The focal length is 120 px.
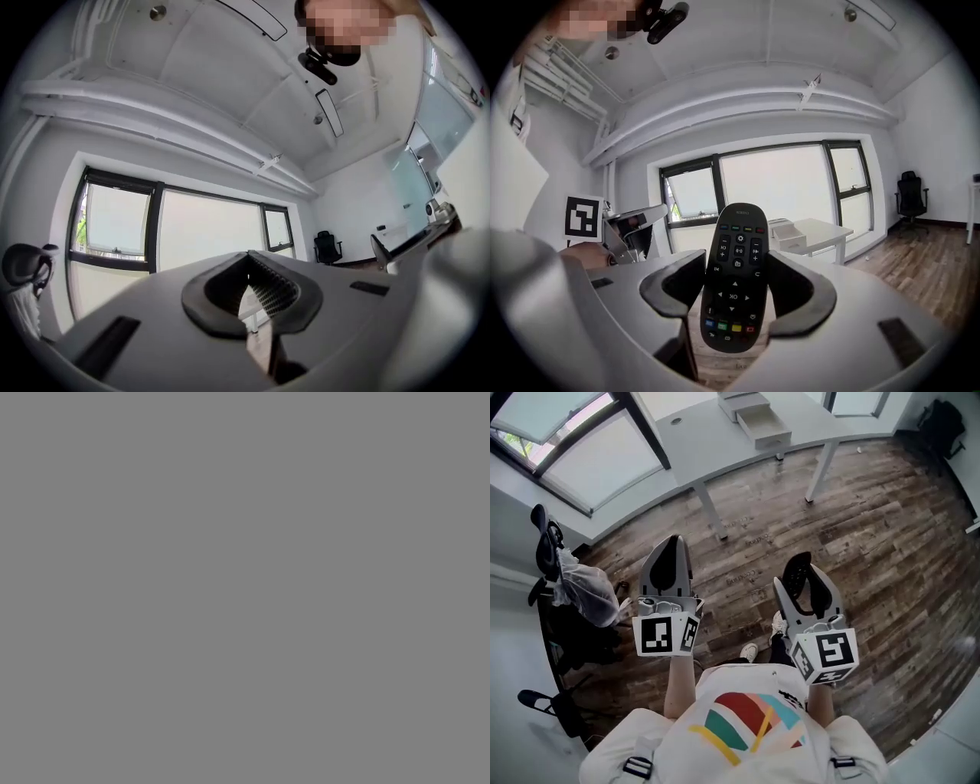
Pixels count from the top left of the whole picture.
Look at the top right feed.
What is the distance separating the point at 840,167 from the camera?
1412mm

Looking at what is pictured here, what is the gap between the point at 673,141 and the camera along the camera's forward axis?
4.282 feet

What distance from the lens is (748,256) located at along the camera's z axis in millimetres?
100

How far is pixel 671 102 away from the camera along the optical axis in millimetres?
764

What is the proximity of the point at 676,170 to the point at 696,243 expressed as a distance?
111.0 cm

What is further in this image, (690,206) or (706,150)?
(690,206)

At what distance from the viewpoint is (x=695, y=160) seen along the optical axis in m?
1.567

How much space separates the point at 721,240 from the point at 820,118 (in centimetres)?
190.2

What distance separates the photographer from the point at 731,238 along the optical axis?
0.107 m

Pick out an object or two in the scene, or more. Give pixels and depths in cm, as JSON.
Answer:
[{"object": "remote control", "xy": [735, 276], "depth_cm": 9.3}]

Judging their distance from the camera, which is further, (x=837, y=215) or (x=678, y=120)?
(x=837, y=215)

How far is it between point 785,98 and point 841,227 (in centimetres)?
126.1

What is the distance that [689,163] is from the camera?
1574 mm

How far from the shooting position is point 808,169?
1492 millimetres

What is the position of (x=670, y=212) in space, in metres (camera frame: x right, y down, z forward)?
(-1.033, 0.269, 1.656)

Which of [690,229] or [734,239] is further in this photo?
[690,229]

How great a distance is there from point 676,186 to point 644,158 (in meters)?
0.645

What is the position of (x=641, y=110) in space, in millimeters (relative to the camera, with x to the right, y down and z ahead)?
(-865, -778, 737)
